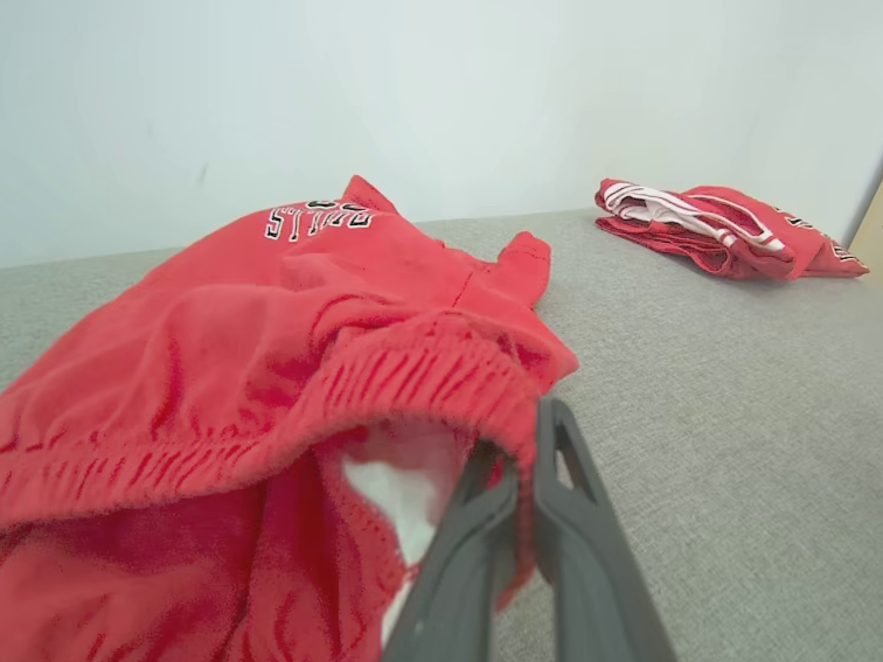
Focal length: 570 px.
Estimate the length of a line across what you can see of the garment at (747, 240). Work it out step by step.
Real size ≈ 21.4 cm
Endpoints: (602, 183), (835, 276)
Size in the image = √((835 − 602)² + (276 − 183)²) = 251 px
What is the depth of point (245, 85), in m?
0.449
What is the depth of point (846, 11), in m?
0.808
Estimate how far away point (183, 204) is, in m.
0.470
